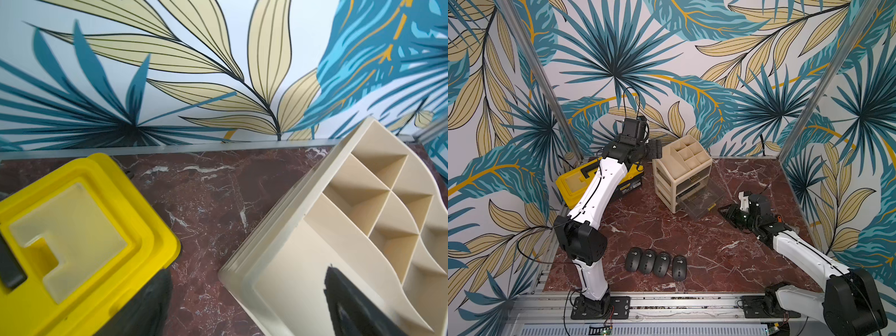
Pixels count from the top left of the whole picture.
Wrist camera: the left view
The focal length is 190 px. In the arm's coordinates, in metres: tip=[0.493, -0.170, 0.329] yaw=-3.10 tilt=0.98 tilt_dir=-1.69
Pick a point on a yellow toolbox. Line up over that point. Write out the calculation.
Yellow toolbox: pixel (64, 234)
Going straight down, the gripper lands at: (237, 276)
Error right in the image ≈ -0.164 m
Error up in the image ≈ 0.035 m
Image right, in the arm's axes = (cos(yaw), sin(yaw)) = (cos(-3.10), sin(-3.10)) = (-0.999, -0.042)
Image up, in the arm's axes = (-sin(yaw), cos(yaw)) = (0.042, -0.999)
Move = error right × image right + error up × image up = -0.164 × (-0.999, -0.042) + 0.035 × (0.042, -0.999) = (0.165, -0.028) m
Goal = tip + move = (0.493, -0.170) + (0.165, -0.028) = (0.658, -0.198) m
Distance to move = √(0.165² + (-0.028)²) = 0.167 m
Lined up before moving (within 0.02 m)? 0.167 ≥ 0.02, so no
